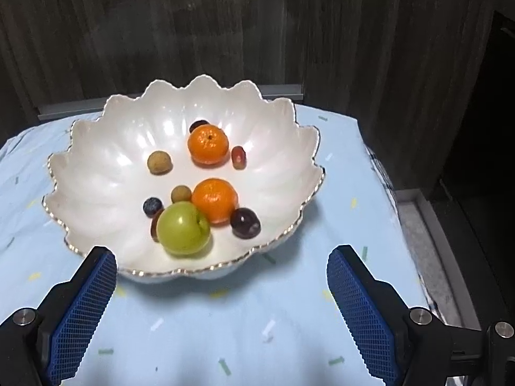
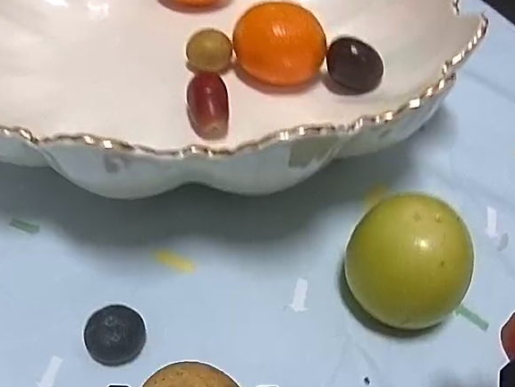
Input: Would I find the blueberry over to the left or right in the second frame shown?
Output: left
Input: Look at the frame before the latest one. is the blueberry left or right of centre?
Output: left
